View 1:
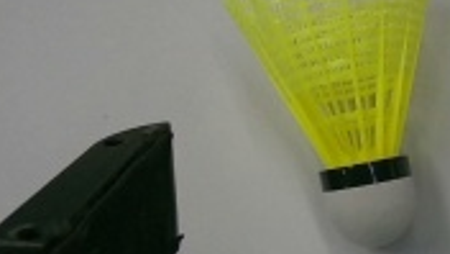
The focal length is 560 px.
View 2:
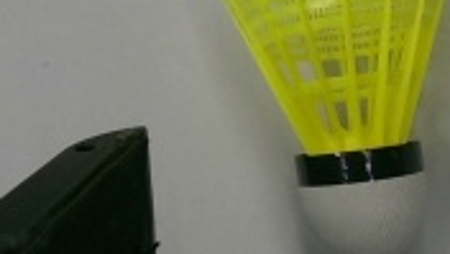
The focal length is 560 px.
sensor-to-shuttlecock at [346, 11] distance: 10.3 cm.
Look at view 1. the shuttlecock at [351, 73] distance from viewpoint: 14.9 cm.
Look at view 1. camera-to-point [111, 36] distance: 23.1 cm.
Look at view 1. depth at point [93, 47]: 23.2 cm.
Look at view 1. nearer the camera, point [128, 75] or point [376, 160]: Point [376, 160].
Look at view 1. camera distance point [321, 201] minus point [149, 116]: -3.5 cm.
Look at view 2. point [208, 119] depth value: 14.9 cm.
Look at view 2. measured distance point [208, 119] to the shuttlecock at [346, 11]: 5.7 cm.
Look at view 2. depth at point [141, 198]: 8.9 cm.
